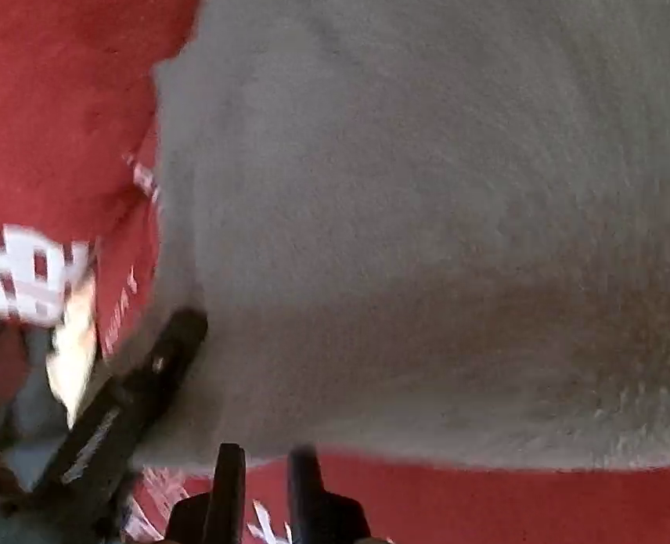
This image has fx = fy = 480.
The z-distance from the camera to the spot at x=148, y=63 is 12 in.
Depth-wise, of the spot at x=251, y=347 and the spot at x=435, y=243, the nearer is the spot at x=435, y=243.
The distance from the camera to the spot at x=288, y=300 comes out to 8 in.
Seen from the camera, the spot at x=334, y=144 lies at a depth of 7 in.
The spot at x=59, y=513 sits 5 in from the camera.
